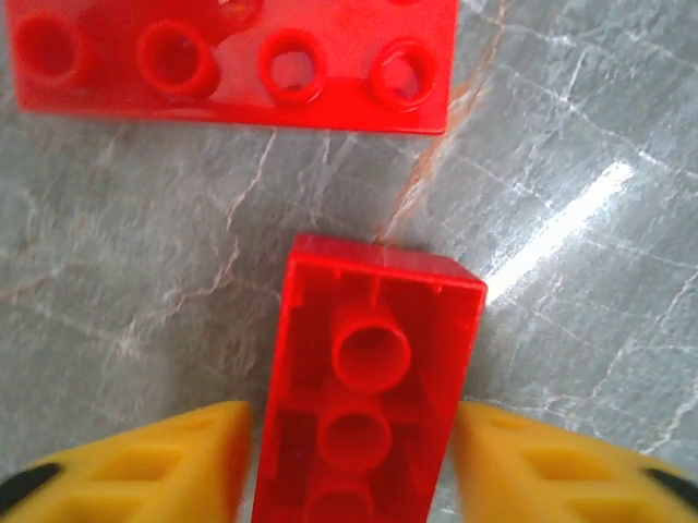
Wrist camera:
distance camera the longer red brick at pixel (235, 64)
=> 6.2 cm
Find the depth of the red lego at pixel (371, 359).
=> 7.6 cm
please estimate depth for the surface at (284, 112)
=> 6.4 cm
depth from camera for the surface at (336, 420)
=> 7.8 cm
